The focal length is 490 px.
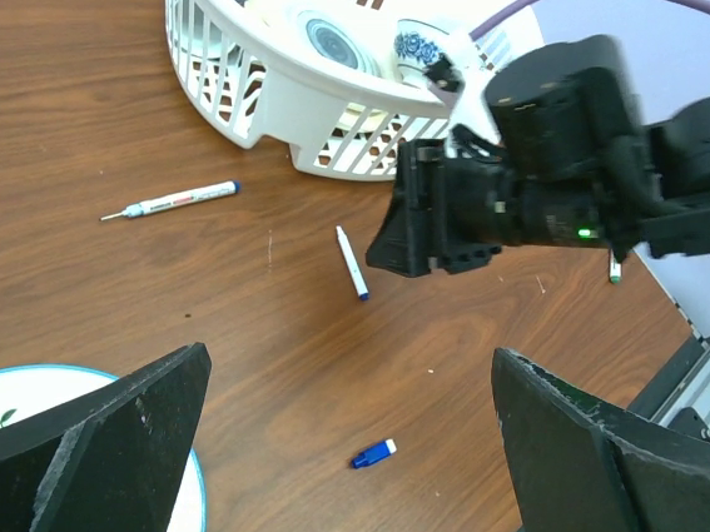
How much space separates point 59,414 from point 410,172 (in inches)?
11.71

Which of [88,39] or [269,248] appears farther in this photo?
[88,39]

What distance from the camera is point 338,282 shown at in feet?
1.58

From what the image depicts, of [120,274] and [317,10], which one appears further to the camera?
[317,10]

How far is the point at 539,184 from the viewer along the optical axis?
0.29m

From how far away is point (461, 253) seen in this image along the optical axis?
0.36 meters

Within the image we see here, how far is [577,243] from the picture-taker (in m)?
0.29

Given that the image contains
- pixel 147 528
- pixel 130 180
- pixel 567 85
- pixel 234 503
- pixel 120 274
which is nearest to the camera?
pixel 147 528

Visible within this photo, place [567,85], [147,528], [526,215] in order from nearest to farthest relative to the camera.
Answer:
[147,528] → [567,85] → [526,215]

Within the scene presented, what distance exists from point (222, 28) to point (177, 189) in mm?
150

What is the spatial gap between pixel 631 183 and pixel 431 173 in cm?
13.6

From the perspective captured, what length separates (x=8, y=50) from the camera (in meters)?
0.46

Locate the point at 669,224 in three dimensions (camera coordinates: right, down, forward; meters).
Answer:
(0.163, -0.021, 0.244)

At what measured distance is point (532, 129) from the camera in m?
0.25

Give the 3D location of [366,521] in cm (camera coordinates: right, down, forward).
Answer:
(0.9, 20.5, 38.4)

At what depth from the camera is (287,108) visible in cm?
43.4

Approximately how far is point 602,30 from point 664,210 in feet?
1.98

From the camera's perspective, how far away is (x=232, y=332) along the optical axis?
41.5cm

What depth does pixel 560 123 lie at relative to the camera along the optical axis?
0.808 ft

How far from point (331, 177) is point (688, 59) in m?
0.52

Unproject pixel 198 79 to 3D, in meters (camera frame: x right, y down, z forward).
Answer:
(-0.155, -0.185, 0.491)

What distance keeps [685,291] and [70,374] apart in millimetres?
807

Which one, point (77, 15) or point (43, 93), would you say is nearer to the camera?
point (43, 93)
